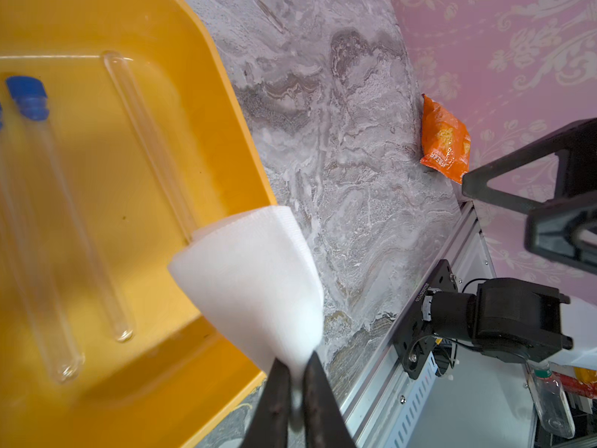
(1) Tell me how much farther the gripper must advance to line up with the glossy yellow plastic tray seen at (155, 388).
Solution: Roughly 0.040m ahead of the tips.
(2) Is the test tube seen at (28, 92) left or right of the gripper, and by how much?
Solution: 0.159m to the left to line up with the test tube seen at (28, 92).
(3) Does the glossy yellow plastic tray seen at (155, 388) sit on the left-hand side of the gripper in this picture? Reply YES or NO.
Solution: YES
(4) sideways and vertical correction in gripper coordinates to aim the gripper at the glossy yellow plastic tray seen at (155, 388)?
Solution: The alignment correction needed for the glossy yellow plastic tray seen at (155, 388) in the gripper's frame is 0.095m to the left and 0.082m down.
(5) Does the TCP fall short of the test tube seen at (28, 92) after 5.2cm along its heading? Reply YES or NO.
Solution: YES
